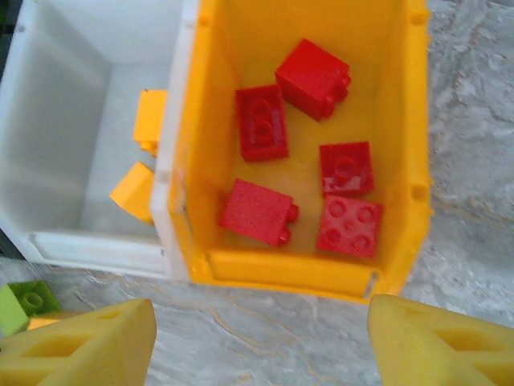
> Is one of the red bricks too wide to grasp if the fingers open to 70 millimeters?
No
> The white bin @ 89,96: which way does the orange bin @ 413,161 have to move to get there, right or left?
Left
> Does the white bin @ 89,96 appear to the left or to the right of the red bricks in the frame?
Left
